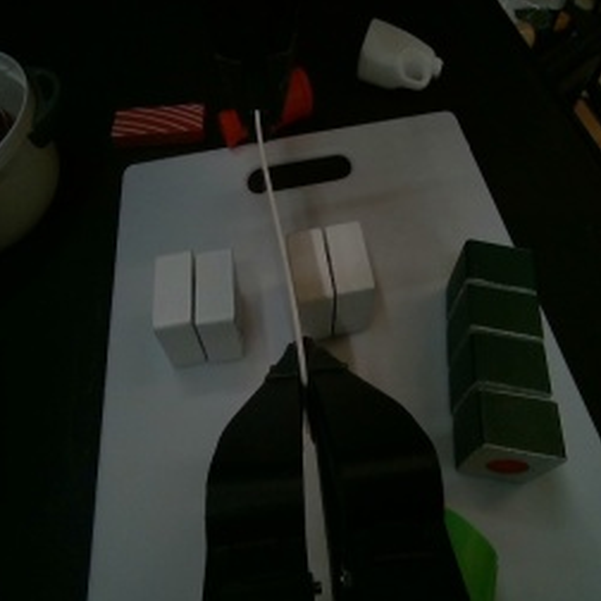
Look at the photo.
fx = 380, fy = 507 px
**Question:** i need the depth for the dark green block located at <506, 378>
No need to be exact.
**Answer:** 7 in.

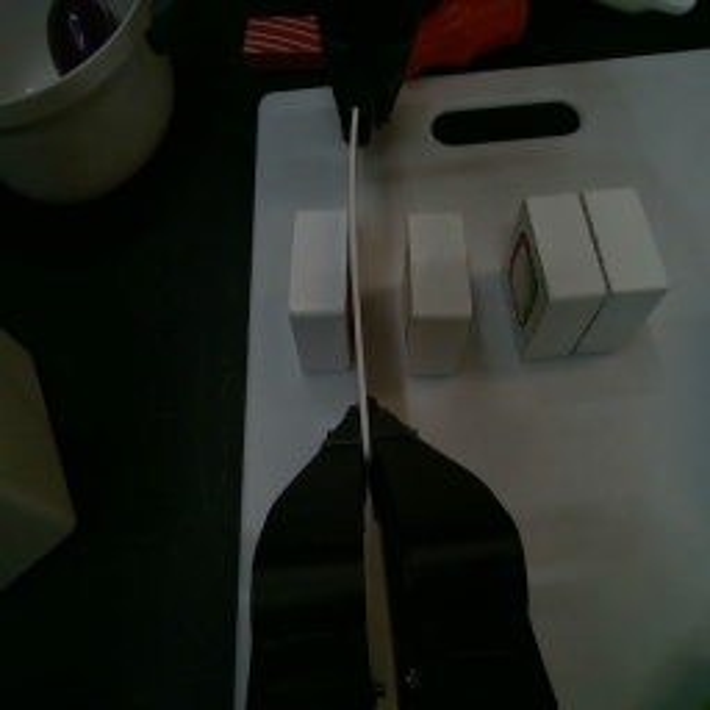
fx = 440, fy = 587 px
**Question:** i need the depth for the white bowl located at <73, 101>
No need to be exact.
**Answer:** 8 in.

